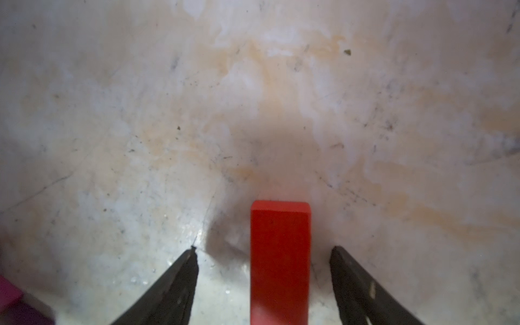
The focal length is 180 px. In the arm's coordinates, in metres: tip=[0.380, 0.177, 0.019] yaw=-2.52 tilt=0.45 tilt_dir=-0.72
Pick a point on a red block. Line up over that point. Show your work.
Red block: pixel (279, 253)
Spot straight below the gripper: (261, 264)
Error right in the picture ≈ 0.010 m
Error up in the picture ≈ 0.009 m
Picture right, in the arm's axes = (cos(yaw), sin(yaw)) = (cos(-2.52), sin(-2.52)) = (-0.813, -0.582)
Picture up, in the arm's axes = (-sin(yaw), cos(yaw)) = (0.582, -0.813)
Move = error right × picture right + error up × picture up = 0.010 × (-0.813, -0.582) + 0.009 × (0.582, -0.813) = (-0.003, -0.013) m
New position = tip + move = (0.380, 0.177) + (-0.003, -0.013) = (0.377, 0.164) m
Length of the move = √((-0.003)² + (-0.013)²) = 0.013 m
Already lined up (within 0.02 m)? 0.013 < 0.02, so yes
